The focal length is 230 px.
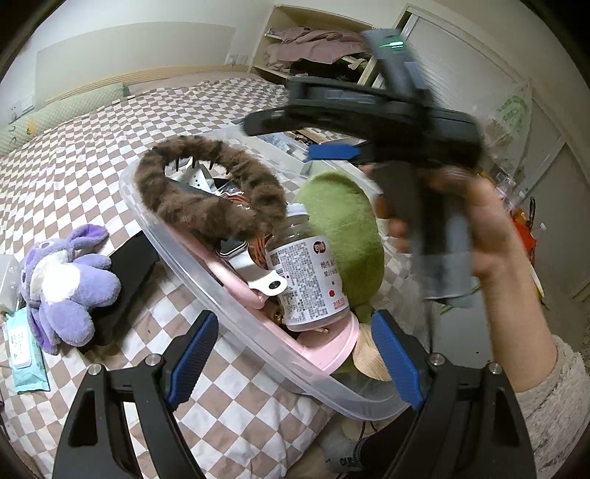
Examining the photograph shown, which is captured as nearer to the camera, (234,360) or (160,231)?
(160,231)

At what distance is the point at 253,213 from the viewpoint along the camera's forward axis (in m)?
0.176

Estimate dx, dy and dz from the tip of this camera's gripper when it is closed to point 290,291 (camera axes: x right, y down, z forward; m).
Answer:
(-0.002, 0.000, 0.067)

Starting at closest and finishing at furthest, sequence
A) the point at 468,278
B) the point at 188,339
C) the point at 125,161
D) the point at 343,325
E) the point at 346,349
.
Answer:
the point at 188,339, the point at 468,278, the point at 346,349, the point at 343,325, the point at 125,161

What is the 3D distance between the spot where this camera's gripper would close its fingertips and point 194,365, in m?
0.065

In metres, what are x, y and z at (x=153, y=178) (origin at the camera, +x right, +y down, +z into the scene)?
(-0.117, -0.062, 0.157)

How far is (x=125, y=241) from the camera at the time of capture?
1.117ft

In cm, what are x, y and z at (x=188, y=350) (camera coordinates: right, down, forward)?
(-4.4, 4.2, 8.2)

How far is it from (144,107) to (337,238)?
94.1cm

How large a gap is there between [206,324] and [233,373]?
229mm

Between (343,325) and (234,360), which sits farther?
(234,360)

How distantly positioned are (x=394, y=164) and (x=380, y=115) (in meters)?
0.037

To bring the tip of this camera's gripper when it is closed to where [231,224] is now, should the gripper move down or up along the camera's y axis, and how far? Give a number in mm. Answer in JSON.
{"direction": "up", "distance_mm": 55}

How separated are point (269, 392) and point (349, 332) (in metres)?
0.170

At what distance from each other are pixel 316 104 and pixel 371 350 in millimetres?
197

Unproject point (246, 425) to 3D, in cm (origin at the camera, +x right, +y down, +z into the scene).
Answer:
(-6.4, 23.7, 23.8)

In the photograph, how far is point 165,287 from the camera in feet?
1.068

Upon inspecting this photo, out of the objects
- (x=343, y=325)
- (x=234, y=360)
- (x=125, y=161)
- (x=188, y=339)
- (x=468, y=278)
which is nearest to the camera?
(x=188, y=339)

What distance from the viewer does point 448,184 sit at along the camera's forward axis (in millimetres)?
99

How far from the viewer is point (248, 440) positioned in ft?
0.737

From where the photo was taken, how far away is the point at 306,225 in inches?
8.78

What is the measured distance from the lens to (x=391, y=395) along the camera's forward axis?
0.145m

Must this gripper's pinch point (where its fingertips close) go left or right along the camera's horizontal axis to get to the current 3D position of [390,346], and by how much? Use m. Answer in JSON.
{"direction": "right", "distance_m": 0.045}

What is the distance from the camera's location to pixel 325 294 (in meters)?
0.193

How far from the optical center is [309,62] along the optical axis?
103.6 cm

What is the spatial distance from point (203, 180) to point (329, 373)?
24.4 centimetres

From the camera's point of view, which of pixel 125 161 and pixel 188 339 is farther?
pixel 125 161
